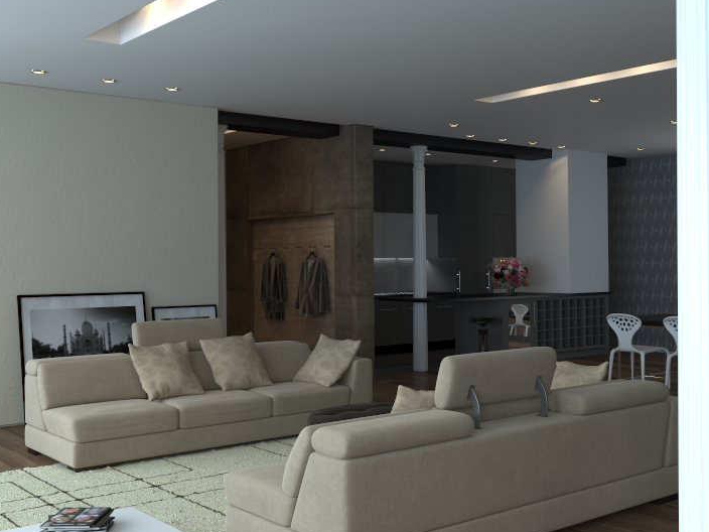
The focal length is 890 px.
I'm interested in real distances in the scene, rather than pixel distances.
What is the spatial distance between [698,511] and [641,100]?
24.6 feet

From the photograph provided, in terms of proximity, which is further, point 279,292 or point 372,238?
point 279,292

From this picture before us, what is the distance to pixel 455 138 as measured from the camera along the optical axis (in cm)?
1166

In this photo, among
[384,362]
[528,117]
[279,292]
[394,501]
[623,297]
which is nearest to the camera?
[394,501]

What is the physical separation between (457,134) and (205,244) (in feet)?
12.3

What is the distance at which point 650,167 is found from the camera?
13.7m

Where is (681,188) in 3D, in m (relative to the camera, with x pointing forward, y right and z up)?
(2.00, 0.74, 0.17)

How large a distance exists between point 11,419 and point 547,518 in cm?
525

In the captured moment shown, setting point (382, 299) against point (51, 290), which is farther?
point (382, 299)

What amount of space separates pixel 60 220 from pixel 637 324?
5.90 m

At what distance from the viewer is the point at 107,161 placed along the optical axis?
8.44 metres

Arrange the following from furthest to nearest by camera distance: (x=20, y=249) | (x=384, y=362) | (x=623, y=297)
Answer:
1. (x=623, y=297)
2. (x=384, y=362)
3. (x=20, y=249)

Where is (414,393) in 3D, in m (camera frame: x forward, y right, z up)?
(4.39, 0.30, -0.63)

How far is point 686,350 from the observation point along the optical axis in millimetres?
1982

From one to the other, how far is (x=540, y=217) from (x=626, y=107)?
3.97 m

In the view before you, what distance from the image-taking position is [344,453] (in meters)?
3.68

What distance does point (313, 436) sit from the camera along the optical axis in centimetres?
386

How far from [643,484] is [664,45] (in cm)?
335

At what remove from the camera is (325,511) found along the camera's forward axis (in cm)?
377

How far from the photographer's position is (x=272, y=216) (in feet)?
38.2

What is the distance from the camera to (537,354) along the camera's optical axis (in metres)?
4.65

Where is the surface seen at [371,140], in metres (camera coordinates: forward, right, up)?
(10.40, 0.20, 1.47)

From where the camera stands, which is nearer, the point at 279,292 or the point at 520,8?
the point at 520,8
